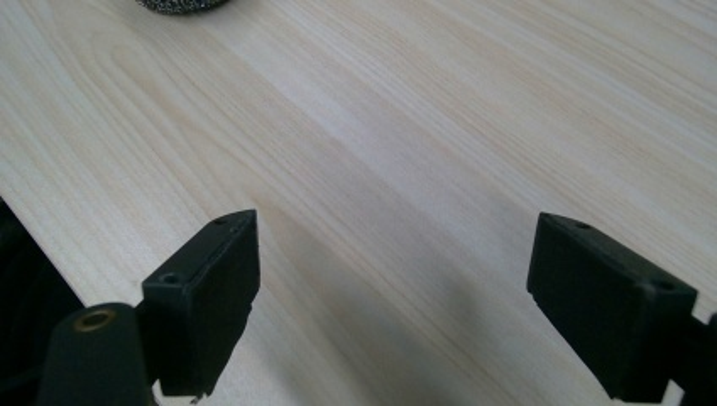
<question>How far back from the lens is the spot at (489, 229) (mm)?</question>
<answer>134</answer>
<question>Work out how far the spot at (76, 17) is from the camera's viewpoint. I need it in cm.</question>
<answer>17.1</answer>
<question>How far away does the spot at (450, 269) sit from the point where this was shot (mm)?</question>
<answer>129</answer>
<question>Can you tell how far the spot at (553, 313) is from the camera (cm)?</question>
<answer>8.5</answer>
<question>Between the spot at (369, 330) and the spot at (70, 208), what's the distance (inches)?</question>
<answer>4.8</answer>
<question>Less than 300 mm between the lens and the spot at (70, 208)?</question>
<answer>yes</answer>
